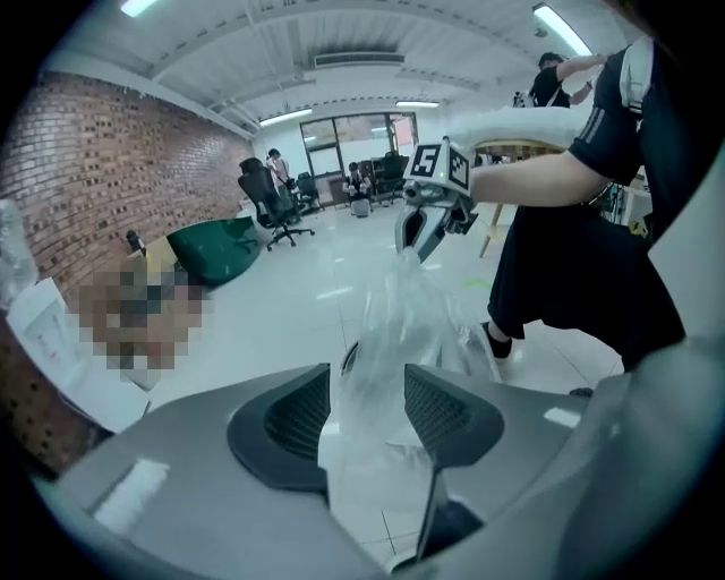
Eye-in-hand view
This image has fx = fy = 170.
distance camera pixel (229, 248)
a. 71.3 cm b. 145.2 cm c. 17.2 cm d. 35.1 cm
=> b
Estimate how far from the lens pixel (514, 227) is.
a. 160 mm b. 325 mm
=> b
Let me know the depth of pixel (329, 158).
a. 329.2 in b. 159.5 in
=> b
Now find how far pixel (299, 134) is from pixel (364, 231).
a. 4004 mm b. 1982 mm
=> a
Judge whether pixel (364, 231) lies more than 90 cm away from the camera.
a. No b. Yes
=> b
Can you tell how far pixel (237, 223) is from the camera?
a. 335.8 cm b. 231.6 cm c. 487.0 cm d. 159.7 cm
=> d
